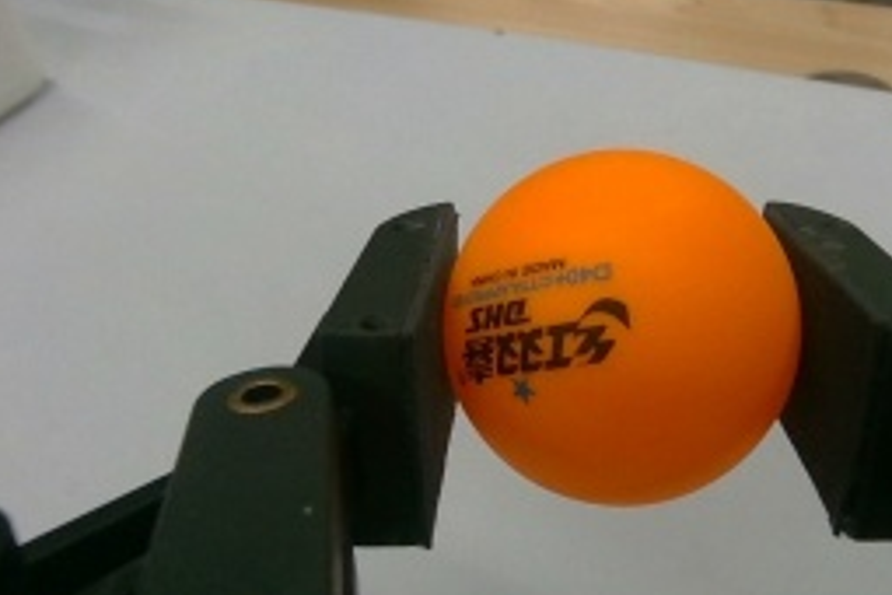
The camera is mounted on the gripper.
| camera range to the orange ball at pixel (x=624, y=316) | 7.6 centimetres |
| true width of the orange ball at pixel (x=624, y=316) | 3.9 centimetres |
